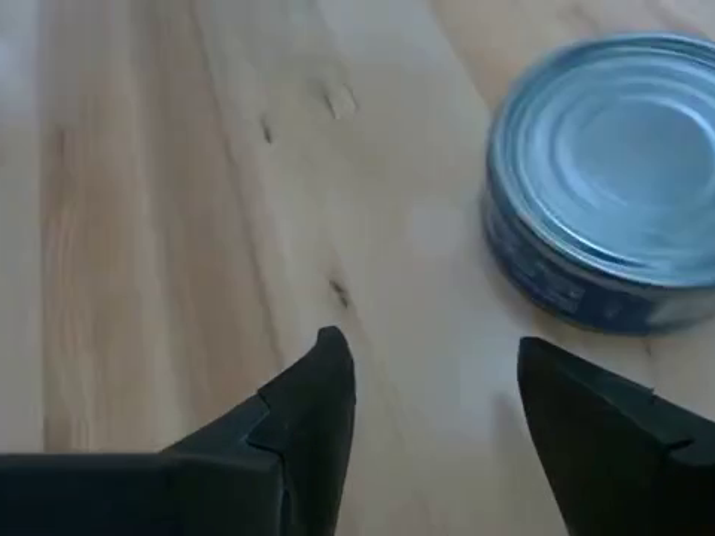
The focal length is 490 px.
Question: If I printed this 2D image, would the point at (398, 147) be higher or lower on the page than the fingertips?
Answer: Higher.

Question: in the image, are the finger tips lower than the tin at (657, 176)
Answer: Yes.

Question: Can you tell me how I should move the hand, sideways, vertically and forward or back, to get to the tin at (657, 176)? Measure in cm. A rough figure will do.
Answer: Right: 5 cm; up: 4 cm; forward: 2 cm.

